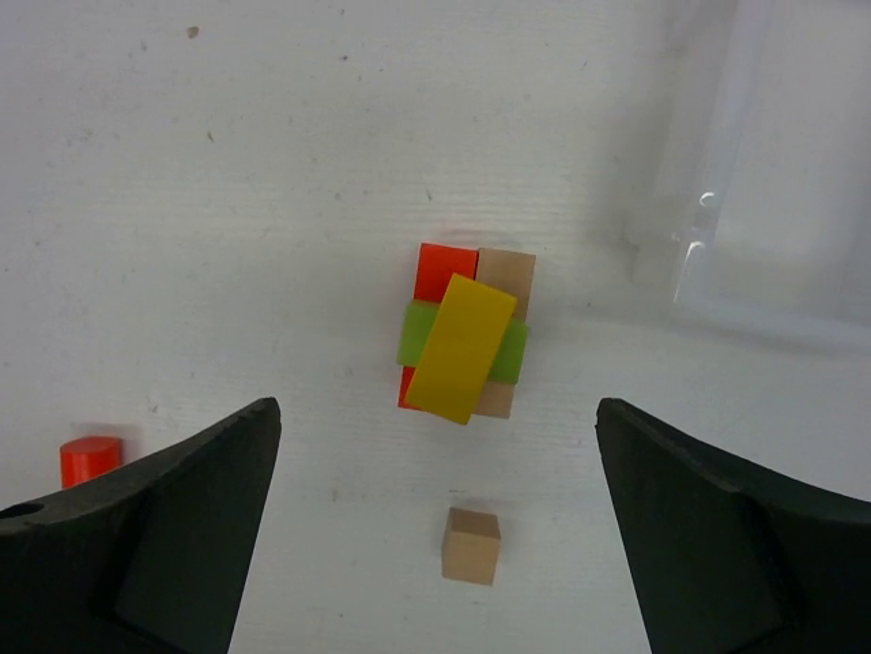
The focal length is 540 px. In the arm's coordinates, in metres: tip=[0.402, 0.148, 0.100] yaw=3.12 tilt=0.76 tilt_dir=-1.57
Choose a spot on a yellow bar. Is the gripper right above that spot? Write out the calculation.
Yellow bar: pixel (470, 326)
Where the gripper would land: (445, 371)
Error right in the image ~ 0.009 m
Error up in the image ~ 0.016 m
Image right, in the arm's axes = (cos(yaw), sin(yaw)) = (cos(3.12), sin(3.12)) = (-1.000, 0.022)
Image up, in the arm's axes = (-sin(yaw), cos(yaw)) = (-0.022, -1.000)
Move = error right * image right + error up * image up = 0.009 * (-1.000, 0.022) + 0.016 * (-0.022, -1.000) = (-0.009, -0.016) m
Target = tip + move = (0.402, 0.148) + (-0.009, -0.016) = (0.393, 0.132) m
Length of the move = sqrt((-0.009)**2 + (-0.016)**2) = 0.018 m
Lined up (within 0.02 m)? 0.018 < 0.02, so yes
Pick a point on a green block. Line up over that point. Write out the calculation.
Green block: pixel (422, 312)
Where the gripper would land: (445, 371)
Error right in the image ~ -0.009 m
Error up in the image ~ 0.020 m
Image right, in the arm's axes = (cos(yaw), sin(yaw)) = (cos(3.12), sin(3.12)) = (-1.000, 0.022)
Image up, in the arm's axes = (-sin(yaw), cos(yaw)) = (-0.022, -1.000)
Move = error right * image right + error up * image up = -0.009 * (-1.000, 0.022) + 0.020 * (-0.022, -1.000) = (0.009, -0.020) m
Target = tip + move = (0.402, 0.148) + (0.009, -0.020) = (0.411, 0.128) m
Length of the move = sqrt(0.009**2 + (-0.020)**2) = 0.022 m
Lined up already (within 0.02 m)? 0.022 >= 0.02, so no
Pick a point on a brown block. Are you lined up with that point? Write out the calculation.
Brown block: pixel (470, 545)
Where the gripper would land: (445, 371)
Error right in the image ~ 0.011 m
Error up in the image ~ -0.093 m
Image right, in the arm's axes = (cos(yaw), sin(yaw)) = (cos(3.12), sin(3.12)) = (-1.000, 0.022)
Image up, in the arm's axes = (-sin(yaw), cos(yaw)) = (-0.022, -1.000)
Move = error right * image right + error up * image up = 0.011 * (-1.000, 0.022) + (-0.093) * (-0.022, -1.000) = (-0.009, 0.093) m
Target = tip + move = (0.402, 0.148) + (-0.009, 0.093) = (0.393, 0.241) m
Length of the move = sqrt((-0.009)**2 + 0.093**2) = 0.093 m
Lined up (within 0.02 m)? 0.093 >= 0.02, so no
